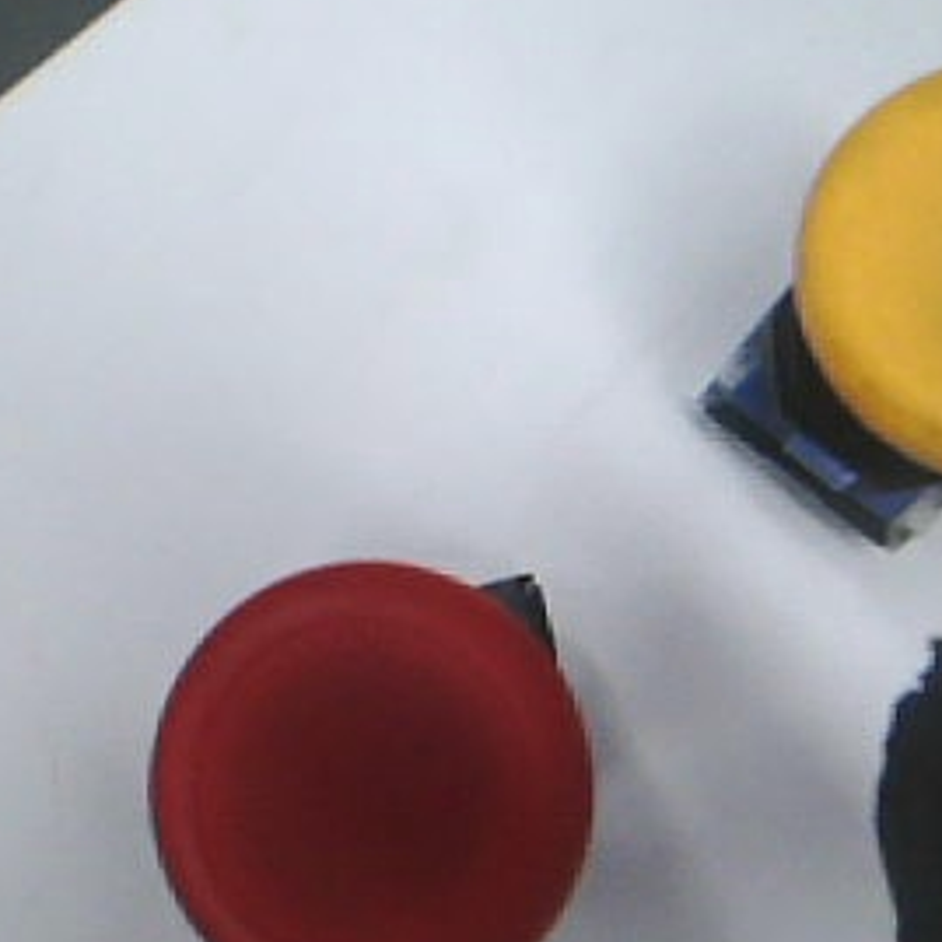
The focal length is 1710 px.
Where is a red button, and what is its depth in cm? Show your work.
Position in the image: (369, 747)
Opposite edges: (152, 791), (590, 791)
Size in the image = 590 - 152 = 438 px
Real size ≈ 3.7 cm
Depth = focal length * real size / size in the image = 1710 * 3.7 / 438 = 14.4 cm
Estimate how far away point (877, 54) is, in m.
0.23
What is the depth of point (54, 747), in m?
0.22
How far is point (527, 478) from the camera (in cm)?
22.2
